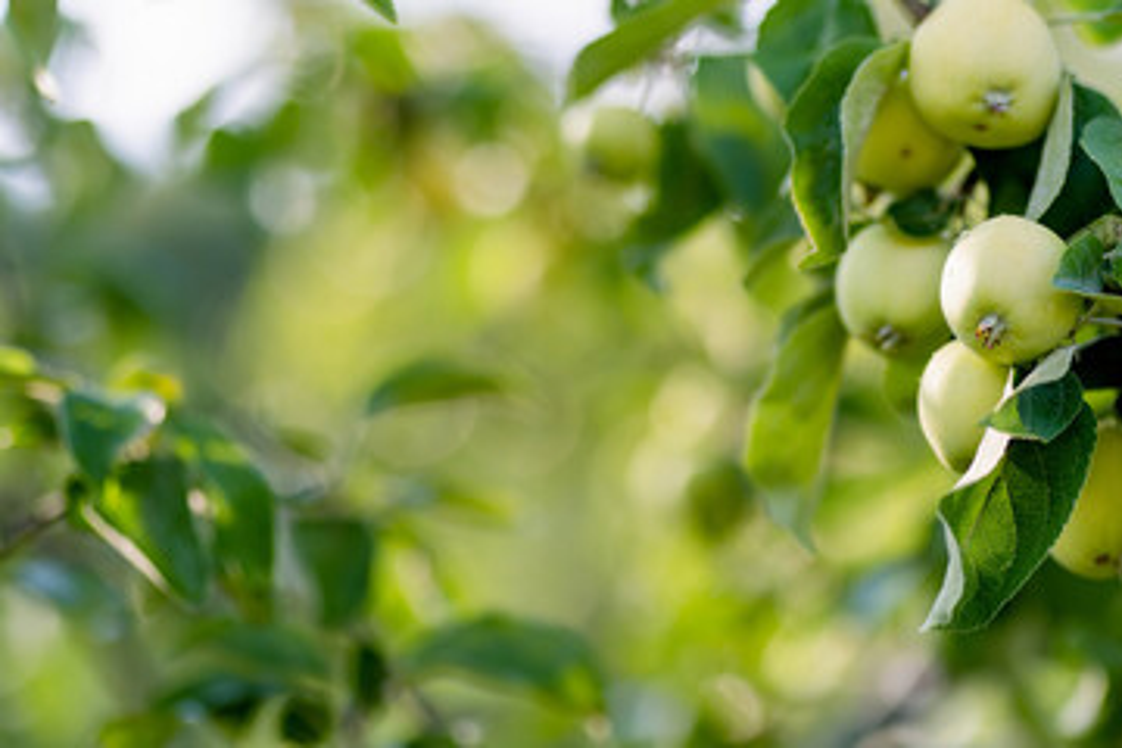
**how far the ripening apple at pixel (1117, 506) from the green leaf at pixel (796, 412)**
125 mm.

**Less than 400 mm between the lens and the ripening apple at pixel (1117, 506)? Write 1 for yes and 0 for no.**
0

**Is the camera more than 400 mm away from the green leaf at pixel (796, 412)? Write 1 for yes and 0 for no.**
1

